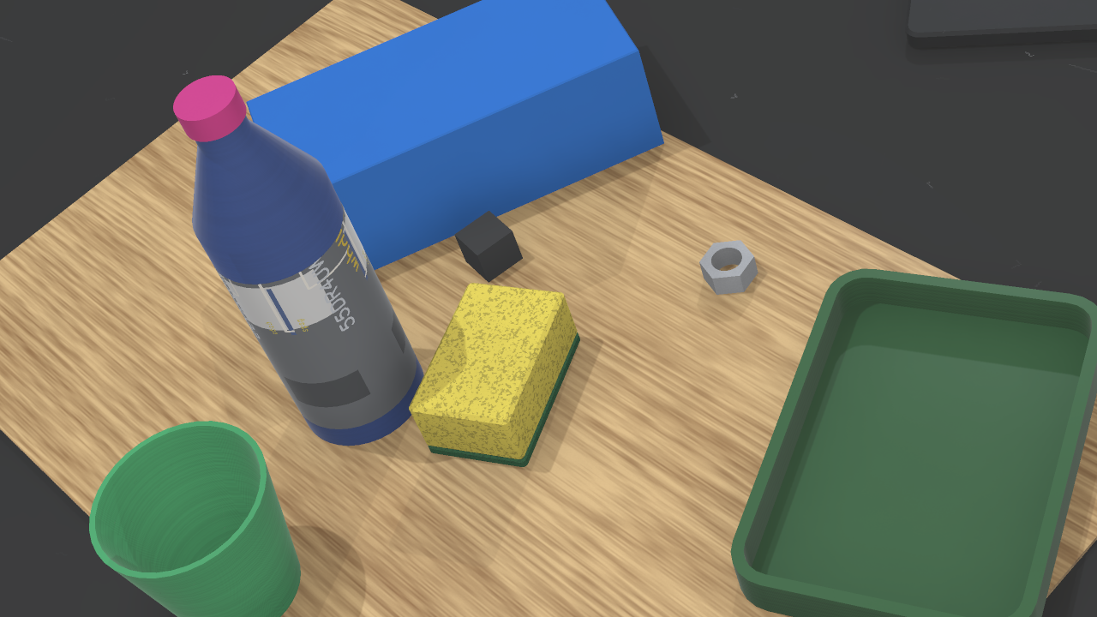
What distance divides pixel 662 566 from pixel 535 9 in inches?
13.95

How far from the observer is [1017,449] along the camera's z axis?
0.781m

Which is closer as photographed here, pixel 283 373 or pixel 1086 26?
pixel 283 373

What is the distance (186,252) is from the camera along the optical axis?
1026 mm

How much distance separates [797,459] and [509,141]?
0.257 metres

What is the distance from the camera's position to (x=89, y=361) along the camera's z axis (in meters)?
0.984

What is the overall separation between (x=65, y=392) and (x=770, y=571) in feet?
1.440

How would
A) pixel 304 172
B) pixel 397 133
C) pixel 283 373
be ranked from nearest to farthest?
pixel 304 172 → pixel 283 373 → pixel 397 133

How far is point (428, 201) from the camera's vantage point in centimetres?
95.1

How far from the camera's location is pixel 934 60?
3.196 feet

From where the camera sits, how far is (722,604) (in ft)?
2.526

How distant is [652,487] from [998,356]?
181 mm

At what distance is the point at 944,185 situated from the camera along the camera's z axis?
0.908 meters

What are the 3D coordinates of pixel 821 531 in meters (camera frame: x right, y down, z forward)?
(0.127, 0.104, 0.778)

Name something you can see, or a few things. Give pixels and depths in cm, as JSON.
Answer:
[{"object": "bottle", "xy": [296, 270], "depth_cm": 79.2}, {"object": "tray", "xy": [922, 452], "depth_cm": 79.3}]

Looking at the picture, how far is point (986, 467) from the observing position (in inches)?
30.65

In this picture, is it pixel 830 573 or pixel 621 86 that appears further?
pixel 621 86

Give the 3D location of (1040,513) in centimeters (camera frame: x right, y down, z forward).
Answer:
(22.3, 9.3, 75.6)
